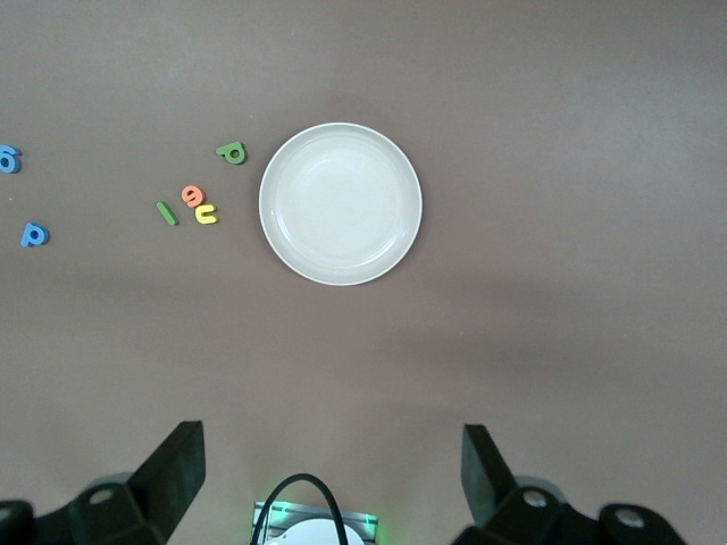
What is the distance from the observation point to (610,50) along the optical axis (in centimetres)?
51.3

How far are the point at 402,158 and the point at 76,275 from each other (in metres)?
0.46

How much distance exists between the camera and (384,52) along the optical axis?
513mm

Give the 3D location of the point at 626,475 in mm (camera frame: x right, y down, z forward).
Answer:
(398, 308, 666)

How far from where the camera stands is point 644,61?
0.52 metres

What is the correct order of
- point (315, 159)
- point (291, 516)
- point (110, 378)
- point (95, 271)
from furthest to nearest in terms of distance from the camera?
1. point (291, 516)
2. point (110, 378)
3. point (95, 271)
4. point (315, 159)

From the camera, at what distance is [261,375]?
2.049 feet

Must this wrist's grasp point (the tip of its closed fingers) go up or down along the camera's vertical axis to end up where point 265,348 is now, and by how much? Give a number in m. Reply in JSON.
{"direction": "down", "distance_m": 0.043}

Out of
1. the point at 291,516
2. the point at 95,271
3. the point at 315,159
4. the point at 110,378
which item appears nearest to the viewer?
the point at 315,159

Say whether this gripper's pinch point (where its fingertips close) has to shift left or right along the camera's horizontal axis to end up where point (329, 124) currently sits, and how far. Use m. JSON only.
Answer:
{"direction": "left", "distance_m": 0.032}

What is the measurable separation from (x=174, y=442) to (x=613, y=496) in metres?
0.76

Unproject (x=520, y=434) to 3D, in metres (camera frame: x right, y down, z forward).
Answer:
(0.229, 0.238, 0.649)

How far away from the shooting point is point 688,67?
1.699 ft

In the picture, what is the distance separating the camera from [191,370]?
0.62 m

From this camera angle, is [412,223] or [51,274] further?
[51,274]

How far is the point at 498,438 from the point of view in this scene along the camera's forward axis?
2.134 feet

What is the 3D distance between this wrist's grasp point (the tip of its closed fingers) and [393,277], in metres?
0.43

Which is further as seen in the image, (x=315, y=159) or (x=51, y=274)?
(x=51, y=274)

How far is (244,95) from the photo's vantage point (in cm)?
52.6

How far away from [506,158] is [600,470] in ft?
1.62

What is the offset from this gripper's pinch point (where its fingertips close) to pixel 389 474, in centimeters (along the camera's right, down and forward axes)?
(4.5, 24.6, 50.5)

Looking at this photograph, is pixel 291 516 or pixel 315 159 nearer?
pixel 315 159

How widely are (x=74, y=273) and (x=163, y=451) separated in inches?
22.40

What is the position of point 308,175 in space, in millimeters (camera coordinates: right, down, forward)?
(-72, -123, 547)

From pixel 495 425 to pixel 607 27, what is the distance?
53.6 centimetres

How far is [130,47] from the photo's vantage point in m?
0.51

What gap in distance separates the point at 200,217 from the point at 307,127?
0.18 meters
